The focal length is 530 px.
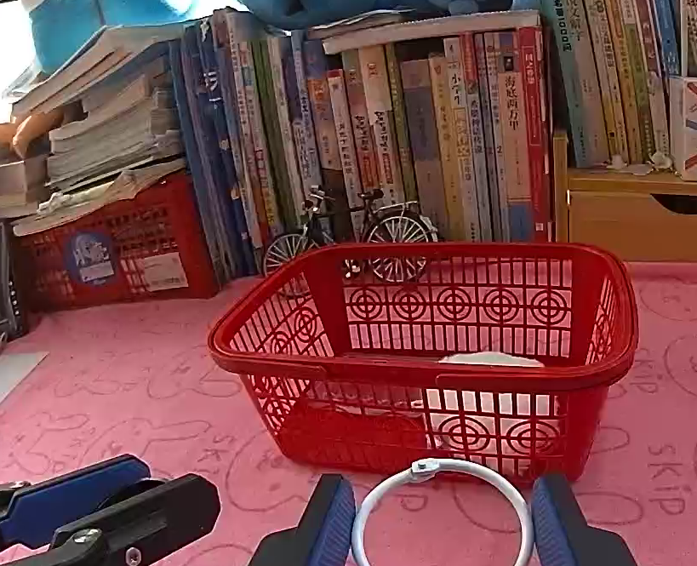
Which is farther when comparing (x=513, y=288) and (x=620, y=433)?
(x=513, y=288)

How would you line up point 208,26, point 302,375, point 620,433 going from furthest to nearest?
point 208,26 > point 620,433 > point 302,375

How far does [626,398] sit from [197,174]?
449 mm

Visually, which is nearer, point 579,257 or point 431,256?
point 579,257

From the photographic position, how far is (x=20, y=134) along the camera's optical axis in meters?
0.59

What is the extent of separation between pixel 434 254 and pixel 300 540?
0.27m

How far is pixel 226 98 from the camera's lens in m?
0.49

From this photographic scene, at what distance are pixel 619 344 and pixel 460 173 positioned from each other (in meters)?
0.32

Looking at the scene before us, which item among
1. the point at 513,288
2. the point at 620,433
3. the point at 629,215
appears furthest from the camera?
the point at 629,215

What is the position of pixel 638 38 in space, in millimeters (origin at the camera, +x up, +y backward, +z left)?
(244, -403, -259)

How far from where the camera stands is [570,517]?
87 mm

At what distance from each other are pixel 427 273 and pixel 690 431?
199mm

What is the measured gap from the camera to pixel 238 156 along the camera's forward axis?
519mm

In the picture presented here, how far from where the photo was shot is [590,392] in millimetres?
200

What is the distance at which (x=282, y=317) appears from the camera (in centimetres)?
34.4

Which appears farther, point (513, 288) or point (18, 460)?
point (18, 460)

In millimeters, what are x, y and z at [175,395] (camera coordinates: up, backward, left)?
(-85, -397, 140)

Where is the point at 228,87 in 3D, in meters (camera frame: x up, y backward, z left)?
(0.196, -0.491, 0.125)

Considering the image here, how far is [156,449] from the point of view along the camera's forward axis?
338 millimetres

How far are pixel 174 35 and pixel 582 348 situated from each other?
0.47 m

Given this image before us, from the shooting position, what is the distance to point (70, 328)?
0.59 metres

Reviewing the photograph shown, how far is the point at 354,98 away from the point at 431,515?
39.2cm

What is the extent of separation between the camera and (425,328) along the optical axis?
366 mm
